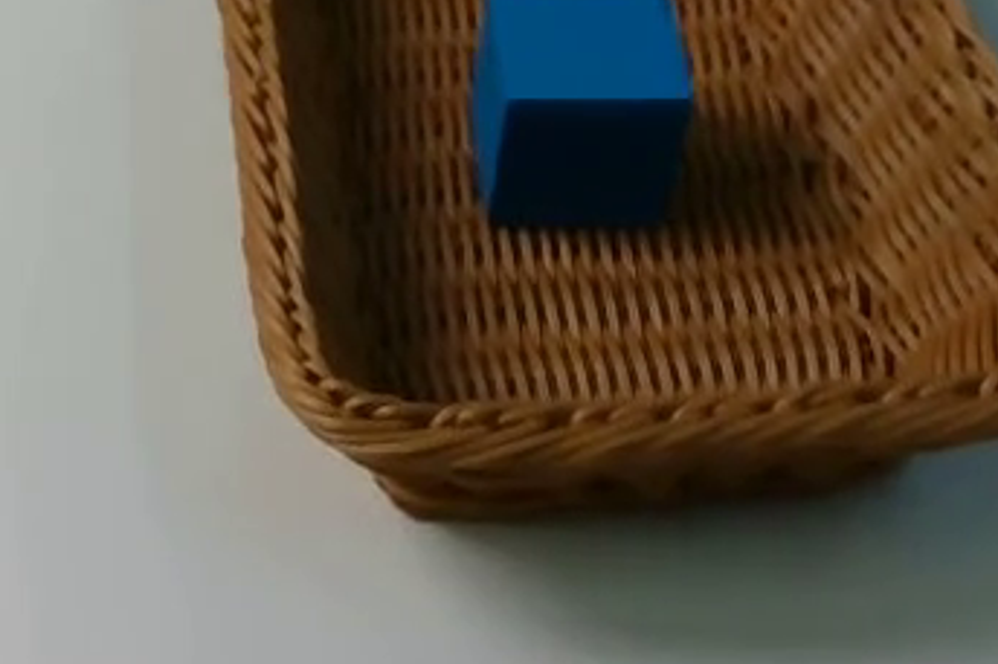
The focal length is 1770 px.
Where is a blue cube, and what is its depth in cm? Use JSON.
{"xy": [581, 65], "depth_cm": 47.4}
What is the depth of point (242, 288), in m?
0.512
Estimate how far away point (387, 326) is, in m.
0.488
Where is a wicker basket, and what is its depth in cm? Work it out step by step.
Location: (863, 291)
Edge pixels: (237, 128), (990, 53)
Apparent size = sqrt((990 - 237)^2 + (128 - 53)^2) = 757 px
Physical size ≈ 19.8 cm
Depth = focal length * physical size / apparent size = 1770 * 19.8 / 757 = 46.3 cm
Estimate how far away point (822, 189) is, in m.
0.513
